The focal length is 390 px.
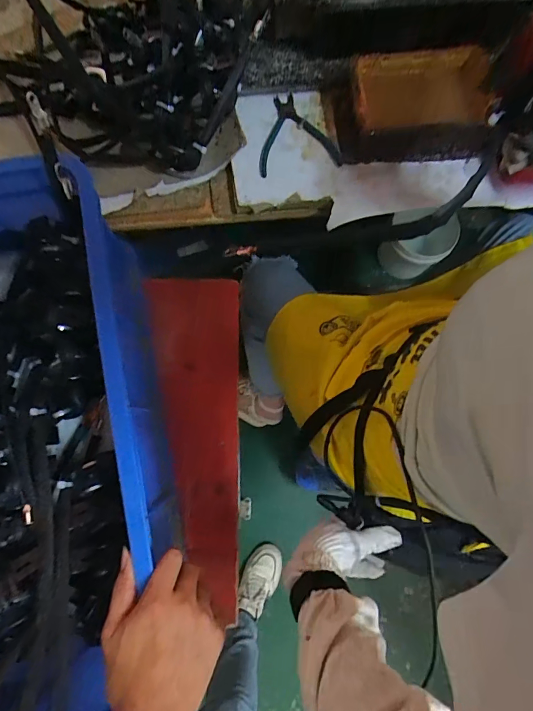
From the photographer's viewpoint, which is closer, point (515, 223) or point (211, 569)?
point (211, 569)

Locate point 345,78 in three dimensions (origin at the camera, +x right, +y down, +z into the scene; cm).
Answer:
(13.1, -45.7, 63.8)

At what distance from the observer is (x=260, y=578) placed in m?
1.176

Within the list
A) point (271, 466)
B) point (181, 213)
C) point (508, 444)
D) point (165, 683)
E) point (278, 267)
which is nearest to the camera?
point (508, 444)

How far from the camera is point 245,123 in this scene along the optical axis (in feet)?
2.043

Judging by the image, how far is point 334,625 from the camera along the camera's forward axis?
0.327 metres

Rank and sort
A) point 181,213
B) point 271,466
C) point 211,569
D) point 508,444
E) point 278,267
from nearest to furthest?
1. point 508,444
2. point 211,569
3. point 181,213
4. point 278,267
5. point 271,466

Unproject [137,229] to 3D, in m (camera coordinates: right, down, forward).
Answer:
(-0.206, -0.201, 0.616)

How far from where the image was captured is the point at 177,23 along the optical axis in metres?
0.564

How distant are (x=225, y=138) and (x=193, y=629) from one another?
0.649 meters

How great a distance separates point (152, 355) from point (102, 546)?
0.261m

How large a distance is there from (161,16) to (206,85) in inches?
4.72

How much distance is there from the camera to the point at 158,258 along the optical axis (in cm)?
68.1

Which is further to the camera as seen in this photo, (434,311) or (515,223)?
(515,223)

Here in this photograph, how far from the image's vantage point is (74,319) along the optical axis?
1.721ft

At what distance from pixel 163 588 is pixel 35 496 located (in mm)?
219

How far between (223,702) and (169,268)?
831 mm

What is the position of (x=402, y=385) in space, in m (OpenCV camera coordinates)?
(0.147, 0.032, 0.419)

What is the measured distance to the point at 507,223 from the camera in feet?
2.340

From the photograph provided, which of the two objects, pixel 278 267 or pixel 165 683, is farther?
pixel 278 267

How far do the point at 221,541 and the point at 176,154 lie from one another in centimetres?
58.2

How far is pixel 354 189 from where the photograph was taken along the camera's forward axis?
0.623 metres

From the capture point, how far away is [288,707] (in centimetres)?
119.5
